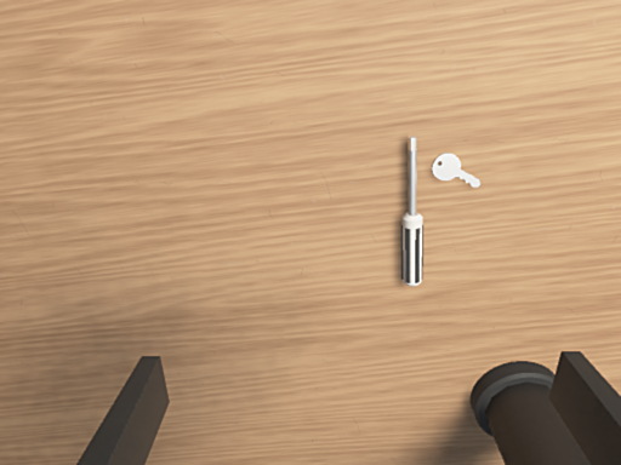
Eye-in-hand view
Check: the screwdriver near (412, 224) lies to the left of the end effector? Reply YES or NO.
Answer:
NO
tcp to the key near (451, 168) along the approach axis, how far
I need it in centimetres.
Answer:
That'd be 25.7 cm.
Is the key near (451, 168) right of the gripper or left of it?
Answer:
It's right for the key near (451, 168).
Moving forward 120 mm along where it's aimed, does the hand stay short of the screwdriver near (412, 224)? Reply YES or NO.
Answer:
YES
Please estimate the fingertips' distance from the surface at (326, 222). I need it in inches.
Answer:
roughly 10.6 in
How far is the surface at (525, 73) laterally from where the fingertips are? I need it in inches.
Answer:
5.7 in to the right, approximately.
